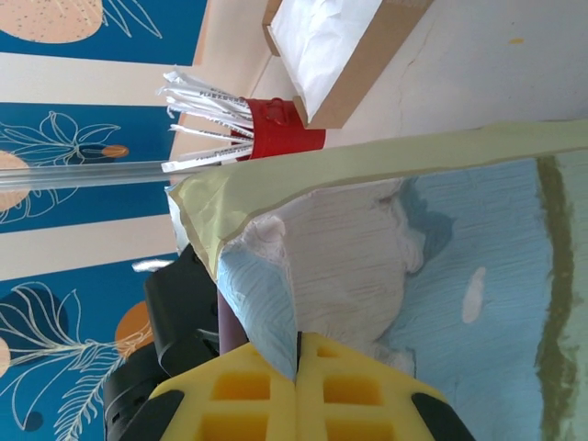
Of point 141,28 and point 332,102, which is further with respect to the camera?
point 141,28

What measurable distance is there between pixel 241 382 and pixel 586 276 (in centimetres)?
20.0

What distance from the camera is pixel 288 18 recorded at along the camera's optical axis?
490mm

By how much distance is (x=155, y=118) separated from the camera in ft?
2.601

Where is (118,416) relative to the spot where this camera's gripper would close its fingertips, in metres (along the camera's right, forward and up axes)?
(-0.089, 0.088, -0.066)

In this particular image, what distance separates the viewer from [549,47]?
10.40 inches

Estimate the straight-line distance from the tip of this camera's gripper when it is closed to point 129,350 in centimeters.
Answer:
86.4

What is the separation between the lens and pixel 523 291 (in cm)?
17.7

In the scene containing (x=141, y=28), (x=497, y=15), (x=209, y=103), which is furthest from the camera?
(x=141, y=28)

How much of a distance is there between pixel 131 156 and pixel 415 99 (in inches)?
29.91

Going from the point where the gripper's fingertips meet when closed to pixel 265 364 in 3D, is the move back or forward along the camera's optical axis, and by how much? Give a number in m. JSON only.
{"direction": "back", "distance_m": 0.021}

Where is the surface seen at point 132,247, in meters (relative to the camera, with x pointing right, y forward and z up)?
(-0.401, 0.905, -0.068)

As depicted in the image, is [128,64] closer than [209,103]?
No

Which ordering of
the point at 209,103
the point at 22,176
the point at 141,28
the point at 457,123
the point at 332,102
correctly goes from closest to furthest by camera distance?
the point at 457,123, the point at 332,102, the point at 209,103, the point at 141,28, the point at 22,176

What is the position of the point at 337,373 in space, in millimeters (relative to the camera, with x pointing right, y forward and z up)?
(9, 71, -30)

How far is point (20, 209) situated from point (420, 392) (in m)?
1.013

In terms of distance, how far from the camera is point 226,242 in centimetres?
9.1

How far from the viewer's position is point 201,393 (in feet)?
0.206

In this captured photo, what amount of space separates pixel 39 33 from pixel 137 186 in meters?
0.478

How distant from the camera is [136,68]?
2.087ft

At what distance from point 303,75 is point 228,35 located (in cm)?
22.2

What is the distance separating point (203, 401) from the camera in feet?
0.199

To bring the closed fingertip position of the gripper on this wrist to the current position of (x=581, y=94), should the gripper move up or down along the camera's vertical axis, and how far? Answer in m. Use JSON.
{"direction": "up", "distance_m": 0.122}

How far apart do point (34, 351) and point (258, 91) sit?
72.1 centimetres

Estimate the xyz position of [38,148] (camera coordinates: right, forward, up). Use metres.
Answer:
(-0.553, 0.779, 0.157)

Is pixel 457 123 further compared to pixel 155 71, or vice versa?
pixel 155 71

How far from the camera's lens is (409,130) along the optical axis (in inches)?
15.45
